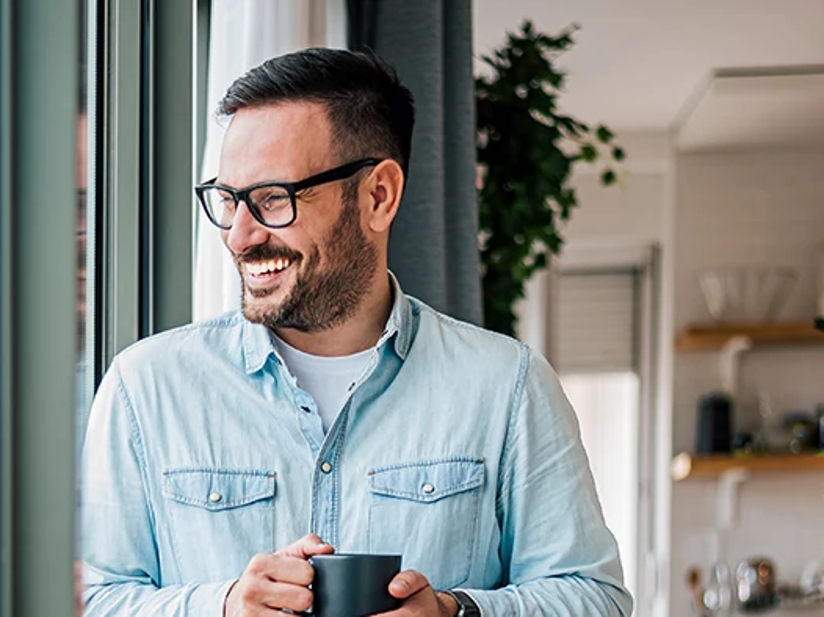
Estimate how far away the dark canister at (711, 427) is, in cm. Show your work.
Endpoints: (716, 391), (713, 454)
True size ≈ 23.1 cm
Size in pixels = √((716 - 713)² + (454 - 391)²) = 63 px
Focal length ≈ 1470 px
Depth = focal length × true size / size in pixels = 1470 × 23.1 / 63 = 539.0 cm
